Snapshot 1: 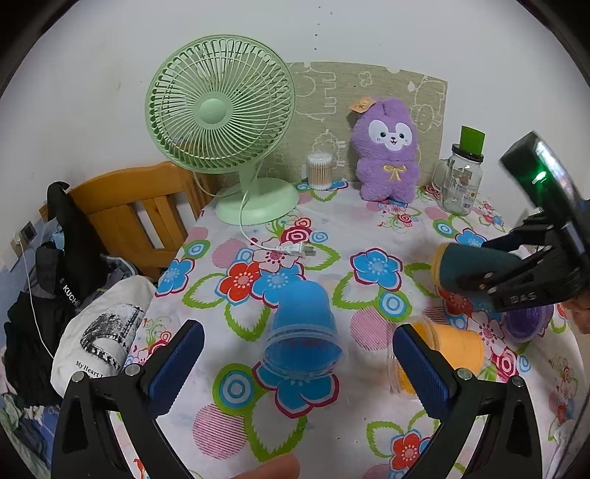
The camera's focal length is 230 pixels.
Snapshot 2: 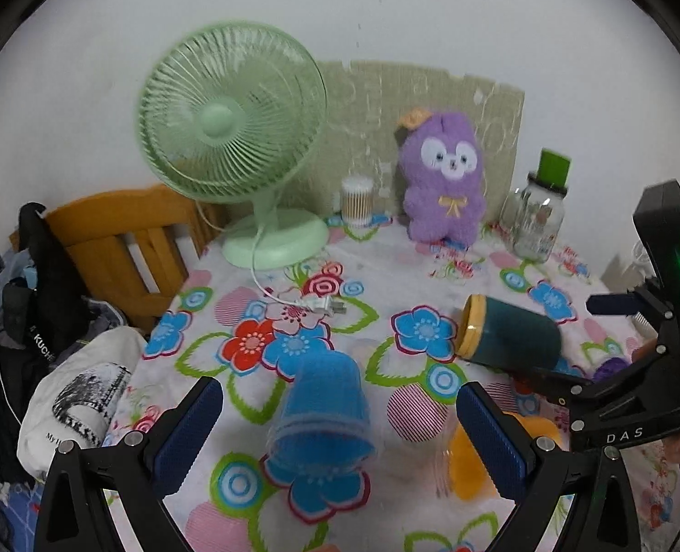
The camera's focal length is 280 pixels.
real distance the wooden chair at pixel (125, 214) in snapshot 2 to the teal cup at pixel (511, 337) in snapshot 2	69.4 centimeters.
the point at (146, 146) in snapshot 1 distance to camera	44.1 centimeters.
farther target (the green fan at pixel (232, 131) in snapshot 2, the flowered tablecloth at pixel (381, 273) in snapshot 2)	The flowered tablecloth.
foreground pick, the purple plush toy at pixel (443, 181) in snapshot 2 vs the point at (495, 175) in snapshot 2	The purple plush toy at pixel (443, 181) in snapshot 2.
